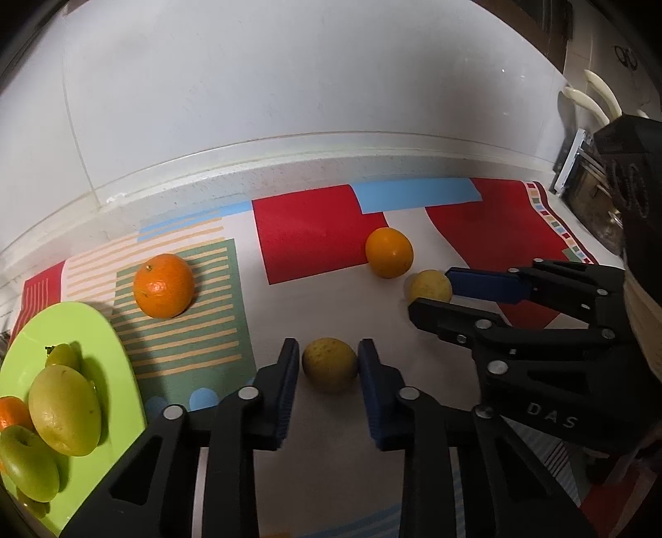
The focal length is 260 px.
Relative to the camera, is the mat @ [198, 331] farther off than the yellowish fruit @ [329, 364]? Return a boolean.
True
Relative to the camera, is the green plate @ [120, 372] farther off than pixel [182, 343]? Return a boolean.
False
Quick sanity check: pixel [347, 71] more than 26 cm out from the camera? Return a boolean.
False
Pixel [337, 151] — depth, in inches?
8.1 in
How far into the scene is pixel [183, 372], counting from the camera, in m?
0.118 m
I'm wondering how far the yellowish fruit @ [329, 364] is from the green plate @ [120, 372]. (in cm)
11.1 cm
